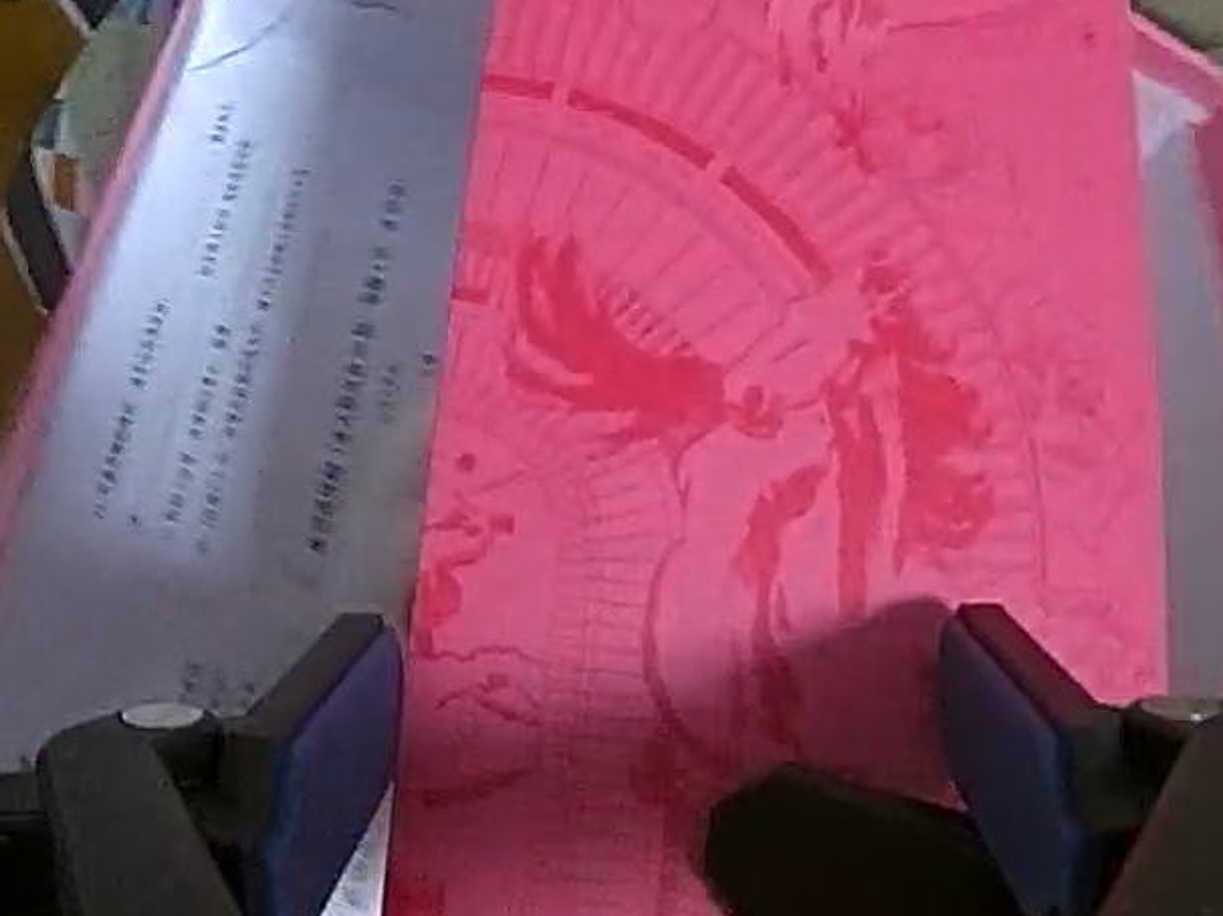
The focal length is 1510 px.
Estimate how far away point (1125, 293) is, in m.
0.181
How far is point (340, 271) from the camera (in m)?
0.298
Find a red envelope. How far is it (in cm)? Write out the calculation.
Location: (804, 348)
Endpoints: (444, 380), (1157, 469)
Apparent span = √((1157 − 444)² + (469 − 380)²) = 719 px
Real span ≈ 8.4 cm
Depth = focal length × real span ÷ apparent span = 1510 × 8.4 ÷ 719 = 17.6 cm
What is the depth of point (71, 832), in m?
0.082
